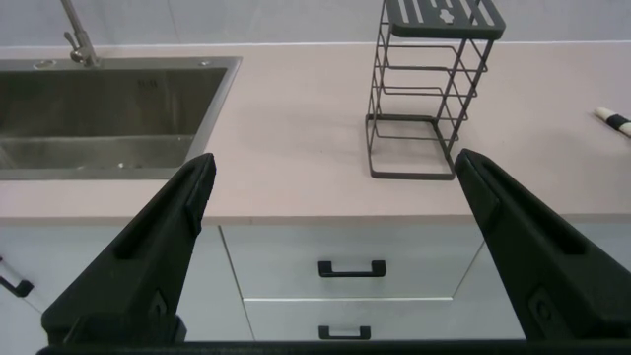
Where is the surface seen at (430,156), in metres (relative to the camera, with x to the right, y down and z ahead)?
(0.169, -0.037, 0.475)

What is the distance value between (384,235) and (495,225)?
1.102 ft

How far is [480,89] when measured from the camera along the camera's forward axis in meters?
0.645

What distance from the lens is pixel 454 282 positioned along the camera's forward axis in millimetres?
534

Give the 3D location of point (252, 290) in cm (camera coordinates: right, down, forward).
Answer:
(-10.2, 17.9, 53.5)

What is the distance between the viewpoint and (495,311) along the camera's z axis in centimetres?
60.8

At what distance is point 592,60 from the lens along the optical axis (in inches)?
29.99

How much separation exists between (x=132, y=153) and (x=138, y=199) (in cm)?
41.9

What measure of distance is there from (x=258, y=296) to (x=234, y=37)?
0.640 meters

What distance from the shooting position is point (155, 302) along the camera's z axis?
0.257ft

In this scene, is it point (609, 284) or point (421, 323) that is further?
point (421, 323)

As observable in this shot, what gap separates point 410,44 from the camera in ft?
2.626

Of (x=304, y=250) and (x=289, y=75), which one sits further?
(x=289, y=75)

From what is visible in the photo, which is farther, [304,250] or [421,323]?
[421,323]

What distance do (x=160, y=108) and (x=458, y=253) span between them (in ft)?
2.339

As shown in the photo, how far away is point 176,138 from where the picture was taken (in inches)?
31.84

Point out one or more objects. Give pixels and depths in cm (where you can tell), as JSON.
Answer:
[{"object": "rack", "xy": [433, 89]}, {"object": "knife handle", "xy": [614, 120], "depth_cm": 53.7}]

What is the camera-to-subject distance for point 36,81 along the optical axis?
73.3 cm
